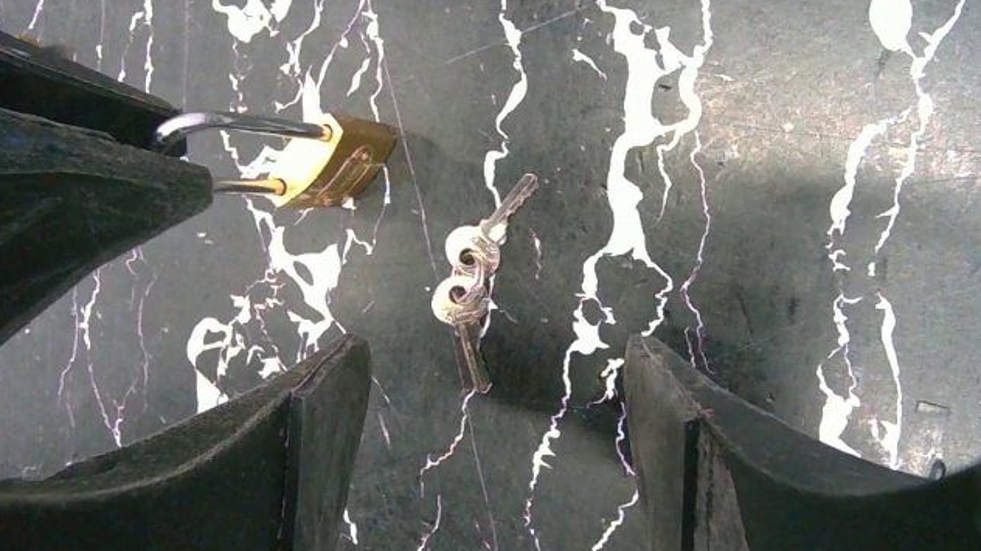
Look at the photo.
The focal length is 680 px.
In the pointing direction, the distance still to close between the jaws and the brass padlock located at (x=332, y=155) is 5.6 cm.
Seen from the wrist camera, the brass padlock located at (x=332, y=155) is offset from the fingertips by 4.3 cm to the left.
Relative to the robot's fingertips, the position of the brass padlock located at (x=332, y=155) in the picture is higher.
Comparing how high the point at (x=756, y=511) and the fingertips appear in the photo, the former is lower.
